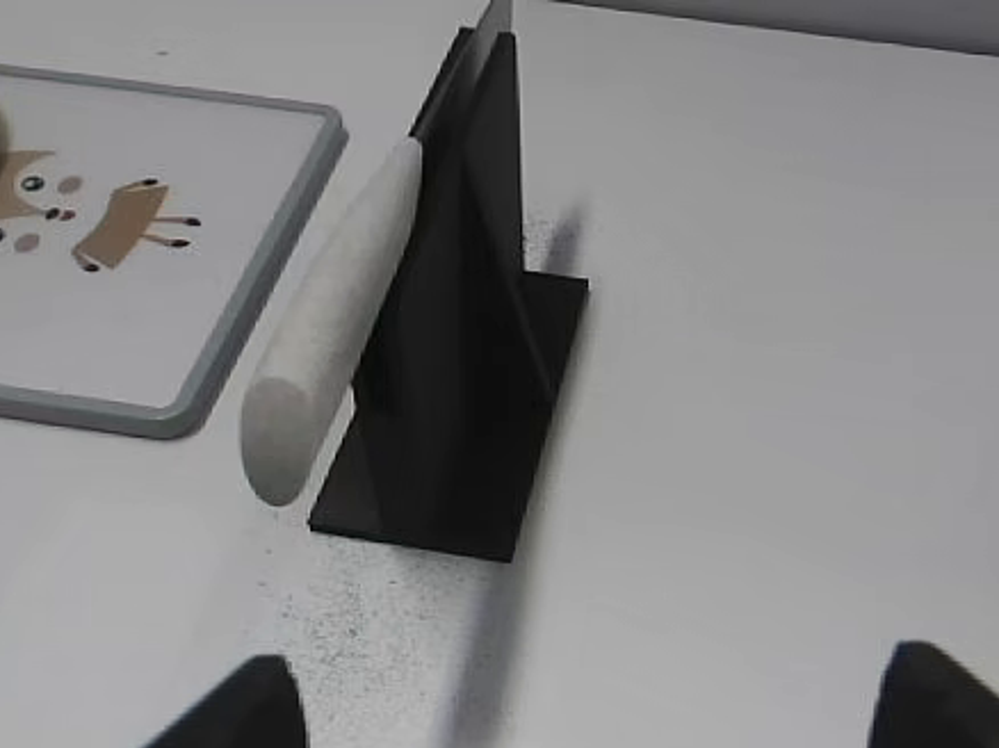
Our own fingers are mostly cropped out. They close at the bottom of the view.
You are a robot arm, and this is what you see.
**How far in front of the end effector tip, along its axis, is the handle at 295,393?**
Approximately 15.3 cm

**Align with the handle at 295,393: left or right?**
Left

